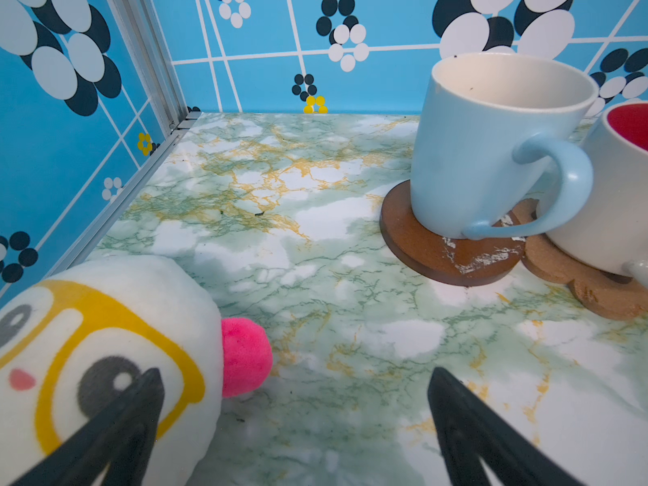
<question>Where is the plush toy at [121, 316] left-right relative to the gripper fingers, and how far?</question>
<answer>Left: 7.3 centimeters.</answer>
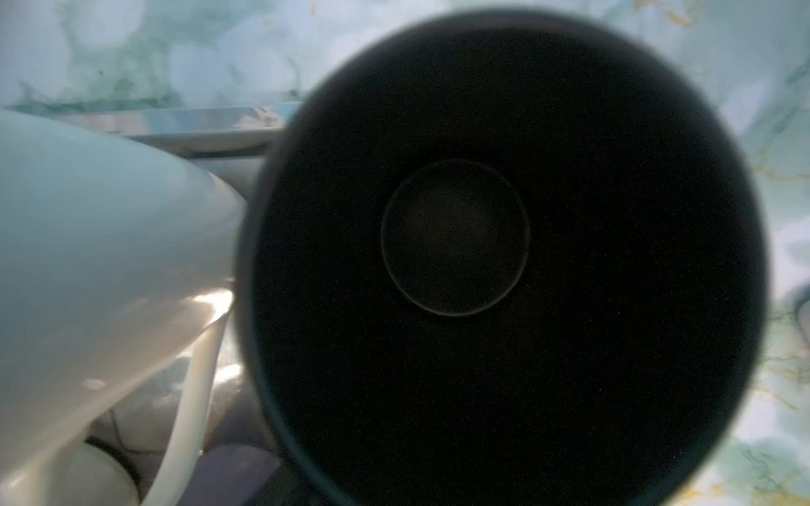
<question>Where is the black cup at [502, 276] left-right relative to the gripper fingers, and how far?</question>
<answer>Right: 3.7 centimeters.</answer>
